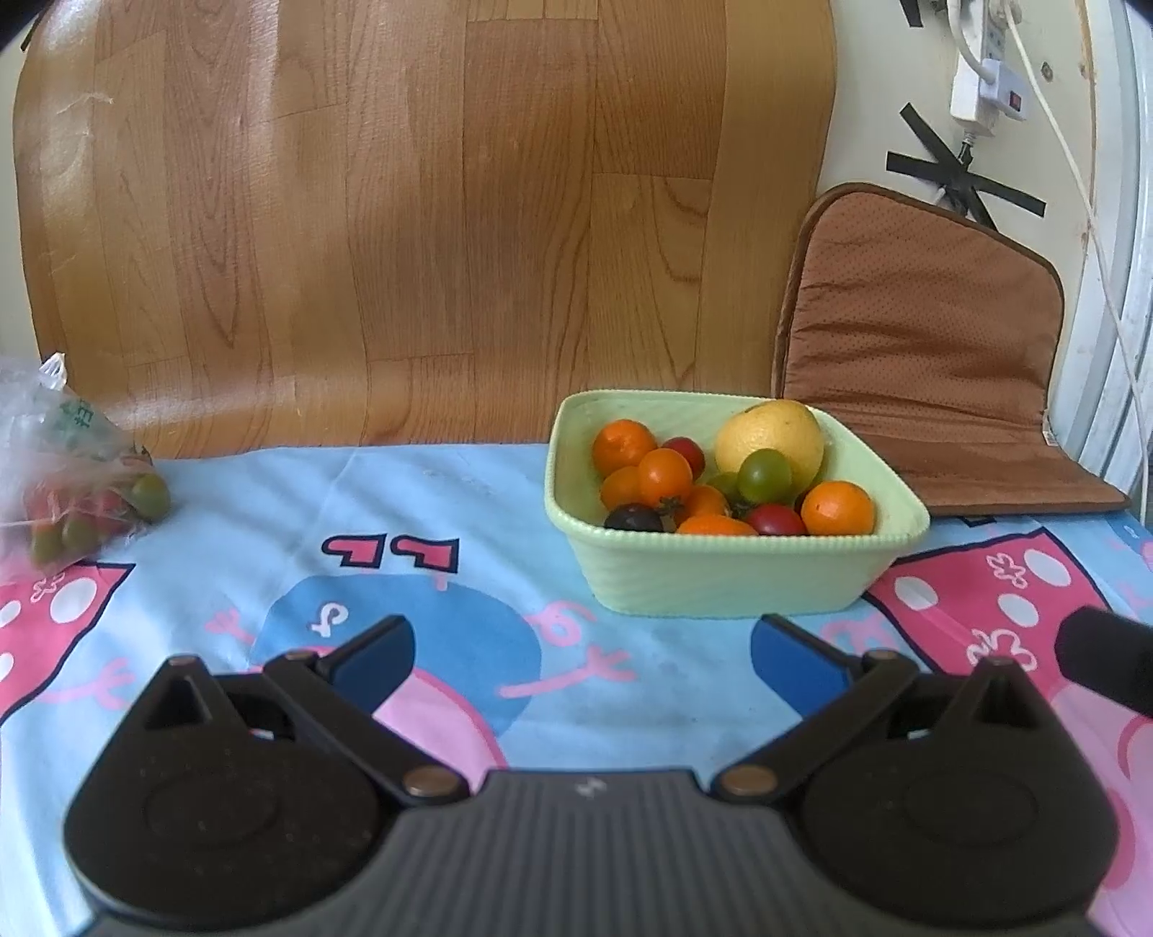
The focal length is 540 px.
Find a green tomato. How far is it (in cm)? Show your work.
Location: (765, 475)
Edges: (762, 448), (765, 504)
Size in the image = √((765 - 762)² + (504 - 448)²) = 56 px
Real size ≈ 2.9 cm
Distance = focal length · real size / size in the image = 540 · 2.9 / 56 = 28.0 cm
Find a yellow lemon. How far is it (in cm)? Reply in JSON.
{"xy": [775, 436], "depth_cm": 28.0}
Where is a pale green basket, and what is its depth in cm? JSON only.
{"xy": [728, 576], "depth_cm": 20.4}
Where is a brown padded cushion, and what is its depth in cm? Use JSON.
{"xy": [929, 375], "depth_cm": 42.6}
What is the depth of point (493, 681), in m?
0.20
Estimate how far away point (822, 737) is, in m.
0.07
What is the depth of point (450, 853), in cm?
4.6
